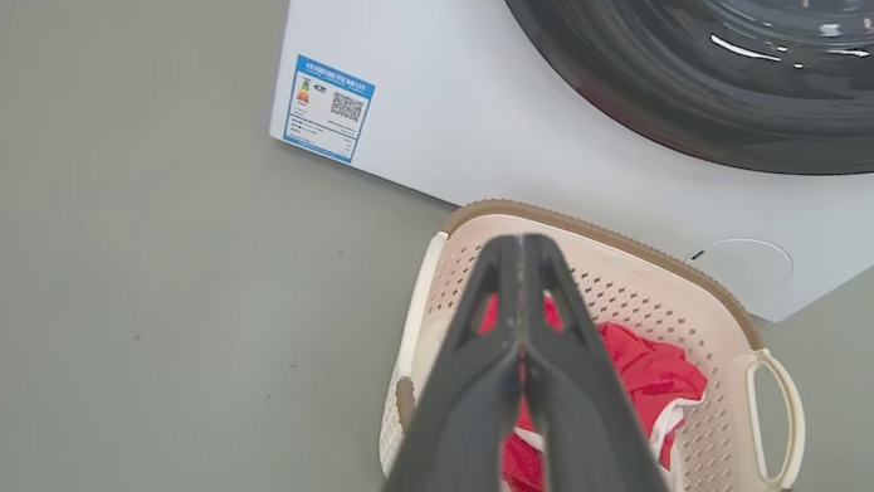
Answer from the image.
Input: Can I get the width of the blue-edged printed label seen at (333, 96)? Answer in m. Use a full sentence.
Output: Width-wise, the blue-edged printed label seen at (333, 96) comes in at 0.073 metres.
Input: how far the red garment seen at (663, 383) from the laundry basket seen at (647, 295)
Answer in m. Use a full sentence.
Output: The real-world distance between the red garment seen at (663, 383) and the laundry basket seen at (647, 295) is approximately 0.083 metres.
